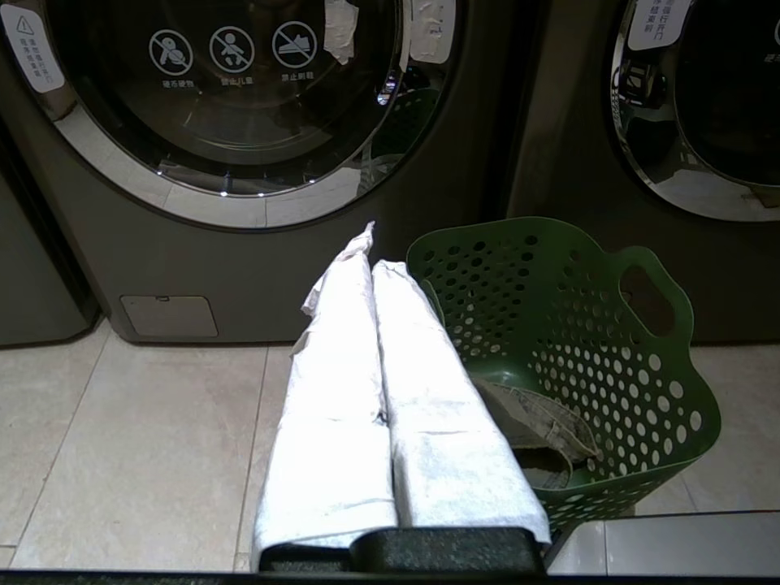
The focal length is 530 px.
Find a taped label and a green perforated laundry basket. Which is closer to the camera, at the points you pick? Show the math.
Taped label: pixel (23, 23), depth ≈ 60.3 cm
Green perforated laundry basket: pixel (517, 277), depth ≈ 82.4 cm
Compare the depths: 60.3 < 82.4
Closer: taped label
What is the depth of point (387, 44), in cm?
63.3
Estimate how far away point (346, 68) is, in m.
0.66
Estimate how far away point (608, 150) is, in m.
0.69
